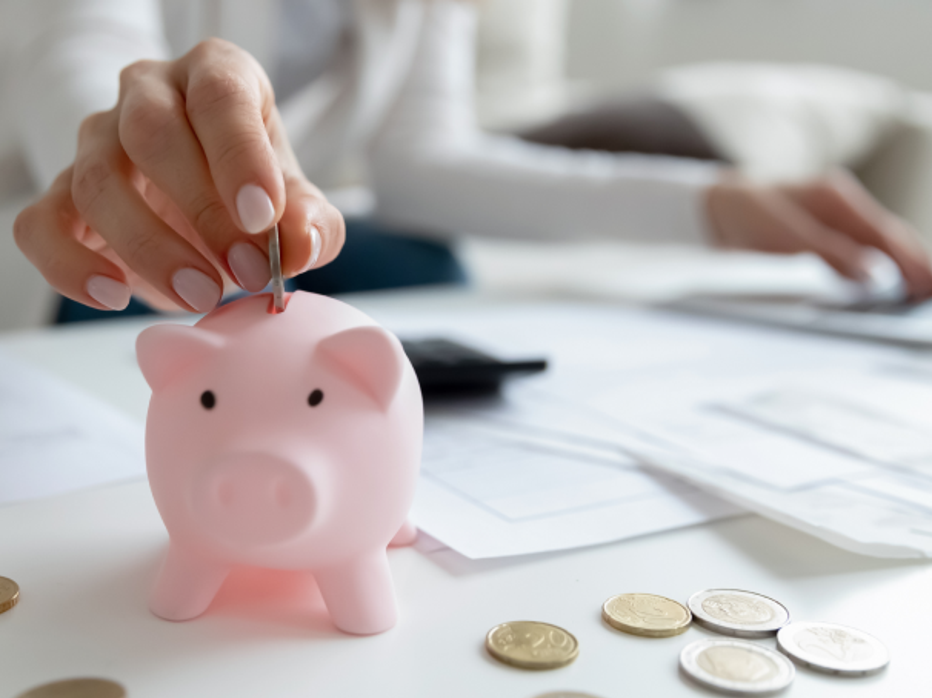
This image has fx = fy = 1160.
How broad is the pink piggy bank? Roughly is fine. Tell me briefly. Just about 6 cm.
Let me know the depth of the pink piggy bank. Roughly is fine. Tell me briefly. Roughly 26 cm.
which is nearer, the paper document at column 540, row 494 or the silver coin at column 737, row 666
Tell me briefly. Should be the silver coin.
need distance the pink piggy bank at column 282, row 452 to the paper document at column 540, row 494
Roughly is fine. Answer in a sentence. It's about 12 cm.
